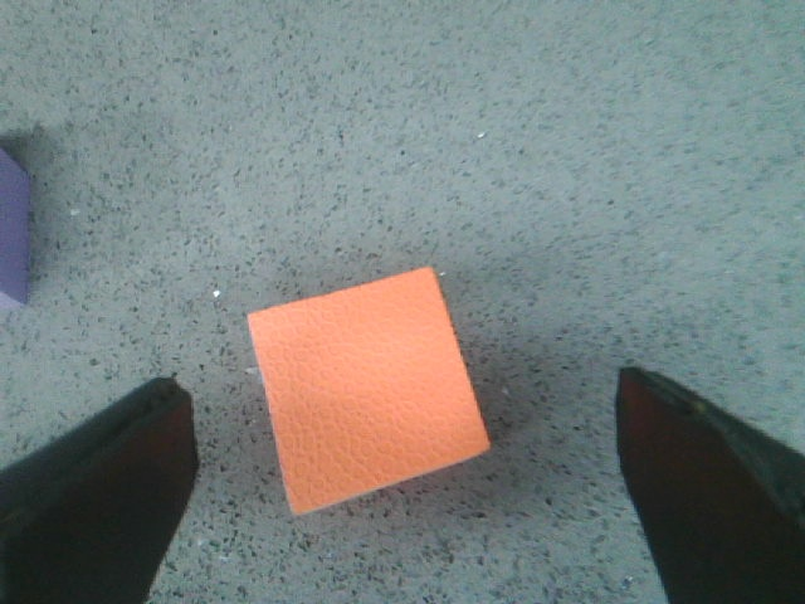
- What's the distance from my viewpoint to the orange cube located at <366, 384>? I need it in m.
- Approx. 0.185m
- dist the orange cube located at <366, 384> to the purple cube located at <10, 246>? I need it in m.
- Approx. 0.155m
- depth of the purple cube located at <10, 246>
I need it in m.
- Approx. 0.238m
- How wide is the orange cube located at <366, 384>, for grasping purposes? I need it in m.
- Approx. 0.060m
